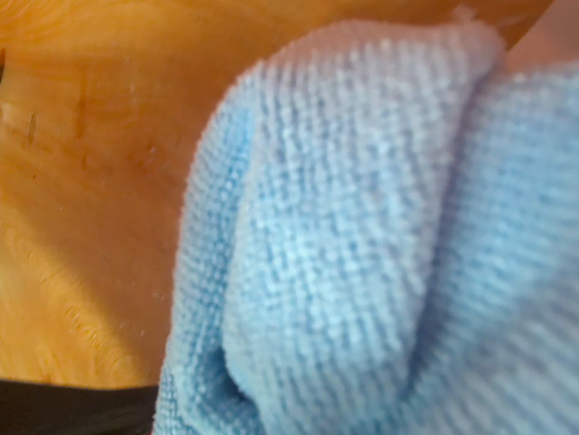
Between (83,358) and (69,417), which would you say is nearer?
(69,417)

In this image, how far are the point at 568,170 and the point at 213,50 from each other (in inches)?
5.48

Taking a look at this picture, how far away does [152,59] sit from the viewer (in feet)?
0.63

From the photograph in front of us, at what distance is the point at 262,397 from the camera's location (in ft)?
0.23

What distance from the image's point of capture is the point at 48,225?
273 millimetres

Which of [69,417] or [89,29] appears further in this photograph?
[89,29]

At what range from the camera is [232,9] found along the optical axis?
6.04 inches

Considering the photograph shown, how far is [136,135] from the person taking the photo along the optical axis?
0.20 m

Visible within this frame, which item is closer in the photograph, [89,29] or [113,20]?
[113,20]

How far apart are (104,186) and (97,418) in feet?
0.45

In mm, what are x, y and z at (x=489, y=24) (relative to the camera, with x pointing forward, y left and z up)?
(92, -47, 43)

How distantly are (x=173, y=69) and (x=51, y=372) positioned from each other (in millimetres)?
205

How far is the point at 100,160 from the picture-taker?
0.737ft

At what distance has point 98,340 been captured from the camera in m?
0.21

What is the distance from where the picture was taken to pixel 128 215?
19.8 centimetres

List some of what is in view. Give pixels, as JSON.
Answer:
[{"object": "cloth", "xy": [450, 257]}]

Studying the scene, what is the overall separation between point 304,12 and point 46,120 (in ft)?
0.82

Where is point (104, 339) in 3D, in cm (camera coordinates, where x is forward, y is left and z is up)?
(20.7, 10.0, -6.1)
